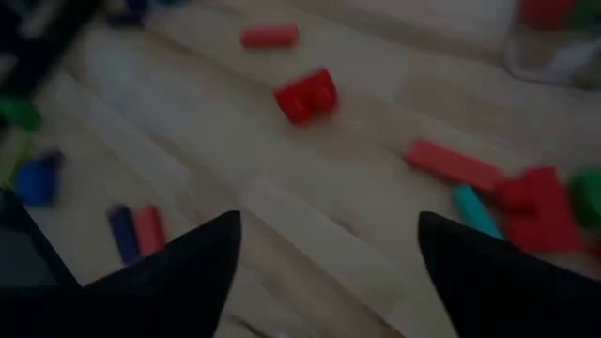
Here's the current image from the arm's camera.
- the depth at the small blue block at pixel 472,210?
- 24.6 centimeters
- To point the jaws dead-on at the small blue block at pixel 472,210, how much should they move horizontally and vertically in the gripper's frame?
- right by 12.6 centimeters, down by 6.1 centimeters
